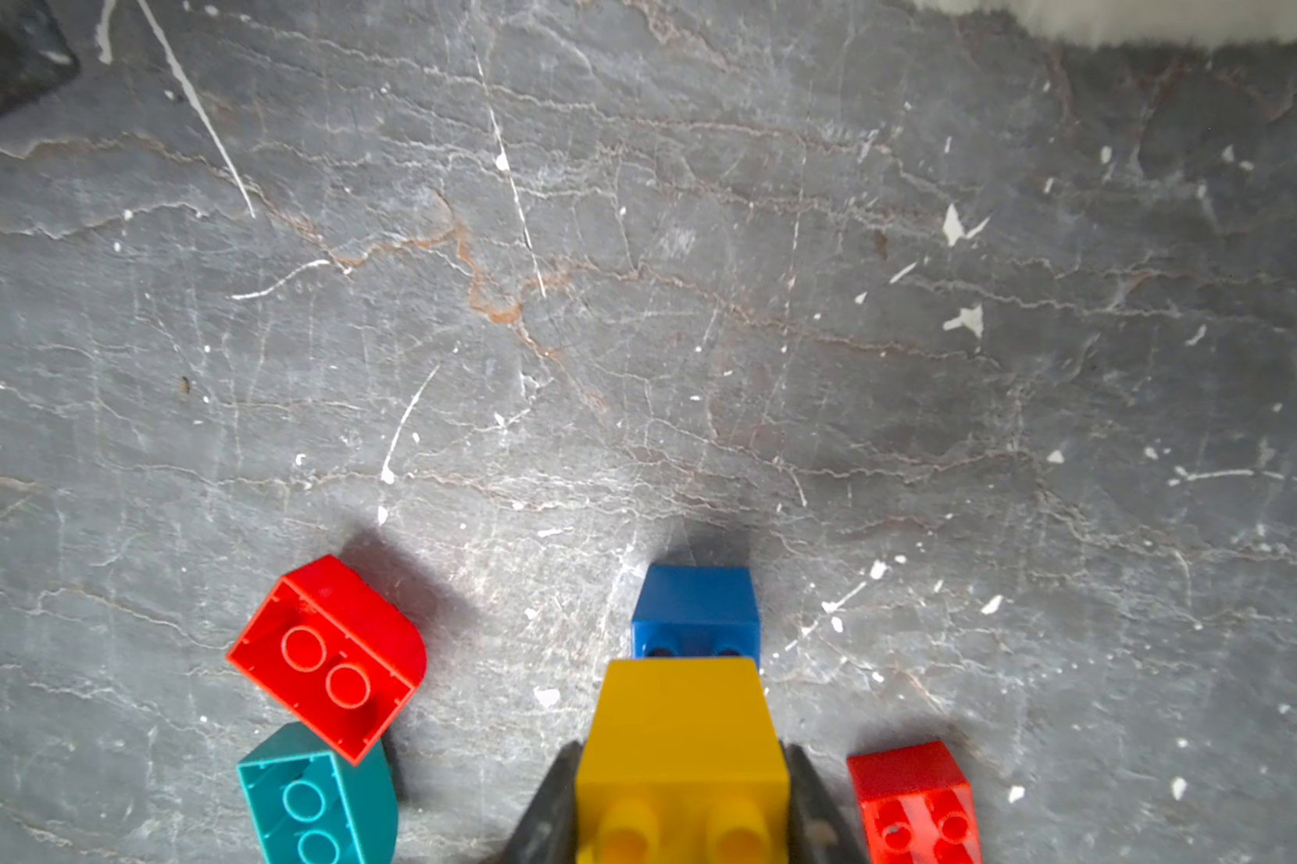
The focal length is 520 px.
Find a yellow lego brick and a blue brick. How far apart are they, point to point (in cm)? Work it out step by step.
Yellow lego brick: pixel (684, 786), depth ≈ 7.3 cm
Blue brick: pixel (320, 802), depth ≈ 16.0 cm
Gap in the image plane ≈ 12.5 cm
Depth gap = 16.0 - 7.3 = 8.7 cm
Distance = sqrt(gap in the image plane^2 + depth gap^2) = sqrt(12.5^2 + 8.7^2) = 15.2 cm
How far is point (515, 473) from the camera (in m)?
0.161
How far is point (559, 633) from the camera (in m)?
0.169
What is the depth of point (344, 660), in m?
0.155
